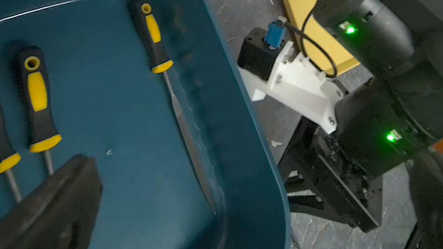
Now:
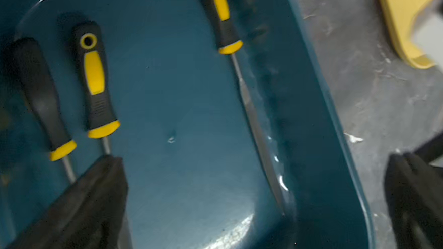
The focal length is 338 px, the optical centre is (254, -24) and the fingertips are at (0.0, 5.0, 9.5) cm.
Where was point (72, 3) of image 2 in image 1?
[16, 30]
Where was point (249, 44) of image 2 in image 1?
[179, 62]
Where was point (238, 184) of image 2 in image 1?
[172, 189]
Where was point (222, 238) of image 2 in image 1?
[160, 239]
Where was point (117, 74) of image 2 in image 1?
[59, 93]
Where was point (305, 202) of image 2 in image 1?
[233, 200]
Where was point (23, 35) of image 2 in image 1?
out of view
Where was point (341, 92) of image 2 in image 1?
[261, 102]
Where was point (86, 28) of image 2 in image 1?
[30, 52]
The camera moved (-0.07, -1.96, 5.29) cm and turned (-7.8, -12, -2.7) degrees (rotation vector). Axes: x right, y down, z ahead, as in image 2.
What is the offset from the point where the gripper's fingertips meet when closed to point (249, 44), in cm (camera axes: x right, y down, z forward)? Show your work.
In image 1: (179, 62)
Lens distortion: small
Without the rotation = (179, 62) rotated by (7.8, 12, 2.7) degrees = (249, 11)
Disparity in y = 11 - 44 = -33 px
Pixels from centre = 11 - (-24) = 35 px
Depth = (focal length · move down - pixels from centre · move ahead) / disparity = (338 · (-1.96) - 35 · 5.29) / (-33) = (-662.48 - 185.15) / (-33) = -847.63 / (-33) = 25.7 cm
Right of the camera ≈ -0.4 cm
Down from the camera ≈ 4.8 cm
From the fingertips = (right, down, depth) - fingertips = (-0.4, 4.8, 25.7) - (0.0, 5.0, 9.5) = (-0.4, -0.2, 16.2) cm
Would the fingertips close on that exact spot? no
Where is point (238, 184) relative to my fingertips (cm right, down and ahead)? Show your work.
In image 1: (172, 189)
Lens distortion: small
Without the rotation = (172, 189) rotated by (7.8, 12, 2.7) degrees = (240, 122)
Disparity in y = 122 - 184 = -62 px
Pixels from centre = 122 - (-24) = 146 px
Depth = (focal length · move down - pixels from centre · move ahead) / disparity = (338 · (-1.96) - 146 · 5.29) / (-62) = (-662.48 - 772.34) / (-62) = -1434.82 / (-62) = 23.1 cm
Right of the camera ≈ -1.1 cm
Down from the camera ≈ 13.3 cm
From the fingertips = (right, down, depth) - fingertips = (-1.1, 13.3, 23.1) - (0.0, 5.0, 9.5) = (-1.1, 8.3, 13.6) cm
Would the fingertips close on that exact spot? no
